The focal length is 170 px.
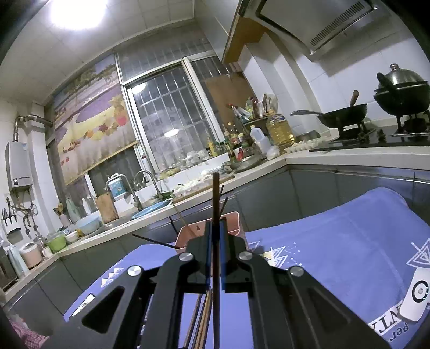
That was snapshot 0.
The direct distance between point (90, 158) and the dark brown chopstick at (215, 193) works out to 176.4 cm.
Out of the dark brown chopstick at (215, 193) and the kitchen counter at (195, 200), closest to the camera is the dark brown chopstick.
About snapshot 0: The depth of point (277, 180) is 93.2 cm.
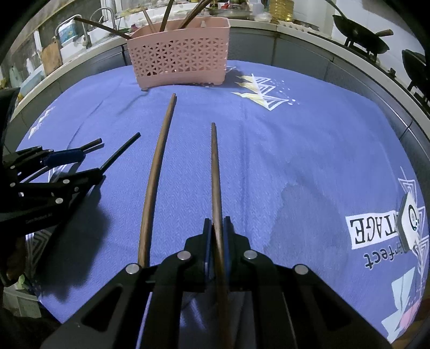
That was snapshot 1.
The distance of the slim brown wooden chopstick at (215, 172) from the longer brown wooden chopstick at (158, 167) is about 5.5 cm.
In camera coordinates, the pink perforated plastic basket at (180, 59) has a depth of 19.7 cm.
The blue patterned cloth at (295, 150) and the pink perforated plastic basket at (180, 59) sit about 21.4 cm from each other.
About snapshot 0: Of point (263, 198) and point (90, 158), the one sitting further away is point (90, 158).
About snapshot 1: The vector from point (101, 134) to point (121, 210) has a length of 13.2 cm.
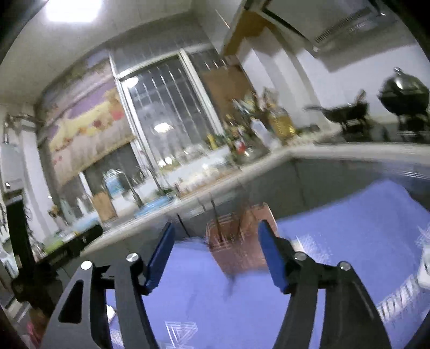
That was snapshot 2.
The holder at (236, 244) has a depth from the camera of 33.8 cm.
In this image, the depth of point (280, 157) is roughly 91.9 cm.
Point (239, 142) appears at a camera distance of 135.2 cm.
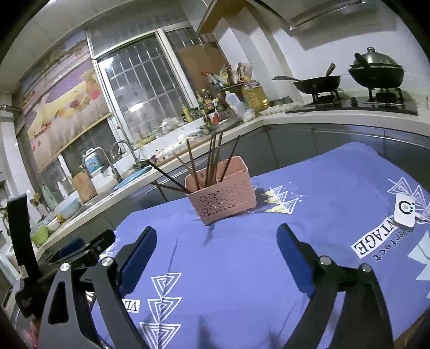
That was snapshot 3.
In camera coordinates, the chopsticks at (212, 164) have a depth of 45.2 cm.
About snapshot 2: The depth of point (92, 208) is 126.1 cm.
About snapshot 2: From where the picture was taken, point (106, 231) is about 102.9 cm away.
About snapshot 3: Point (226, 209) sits 41.6 cm from the camera.
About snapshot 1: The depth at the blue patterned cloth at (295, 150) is 16.5 cm.
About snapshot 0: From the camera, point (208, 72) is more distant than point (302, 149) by 61.7 cm.
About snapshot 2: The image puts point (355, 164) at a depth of 49.6 cm.
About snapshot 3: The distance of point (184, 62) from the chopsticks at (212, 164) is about 140.5 cm.
